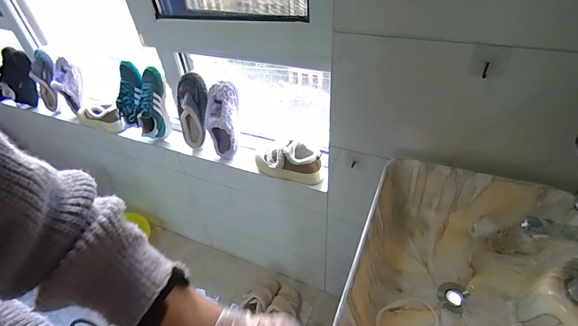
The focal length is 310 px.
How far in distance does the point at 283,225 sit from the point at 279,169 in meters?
0.347

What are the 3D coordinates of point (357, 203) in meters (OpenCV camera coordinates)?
(0.207, 0.122, 0.939)

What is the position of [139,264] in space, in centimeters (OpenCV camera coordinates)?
(-14.6, 10.0, 30.7)

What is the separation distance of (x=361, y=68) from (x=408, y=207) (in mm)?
343

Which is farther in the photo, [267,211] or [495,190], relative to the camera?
[267,211]

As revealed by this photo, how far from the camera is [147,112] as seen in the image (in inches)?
43.64

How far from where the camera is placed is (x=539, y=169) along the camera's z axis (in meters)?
0.640

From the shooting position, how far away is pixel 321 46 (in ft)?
2.539

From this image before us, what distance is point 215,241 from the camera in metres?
1.534

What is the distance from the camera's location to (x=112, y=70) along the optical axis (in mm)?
1400

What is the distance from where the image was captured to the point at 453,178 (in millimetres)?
692

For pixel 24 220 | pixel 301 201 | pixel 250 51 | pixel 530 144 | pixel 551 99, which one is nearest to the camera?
pixel 24 220

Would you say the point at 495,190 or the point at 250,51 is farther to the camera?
the point at 250,51

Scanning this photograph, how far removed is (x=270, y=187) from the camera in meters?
1.081

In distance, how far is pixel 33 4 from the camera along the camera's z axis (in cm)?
125.4

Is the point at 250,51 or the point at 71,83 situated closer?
the point at 250,51

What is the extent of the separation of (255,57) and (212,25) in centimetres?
14.3

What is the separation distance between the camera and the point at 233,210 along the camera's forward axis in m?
1.337

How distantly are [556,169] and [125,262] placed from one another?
76.6 cm

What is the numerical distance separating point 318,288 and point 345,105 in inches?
36.68

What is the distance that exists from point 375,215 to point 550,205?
1.150 ft

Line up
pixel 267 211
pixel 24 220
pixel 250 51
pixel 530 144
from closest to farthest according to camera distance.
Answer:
pixel 24 220 → pixel 530 144 → pixel 250 51 → pixel 267 211

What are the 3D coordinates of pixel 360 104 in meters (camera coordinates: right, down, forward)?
(0.171, -0.141, 0.751)
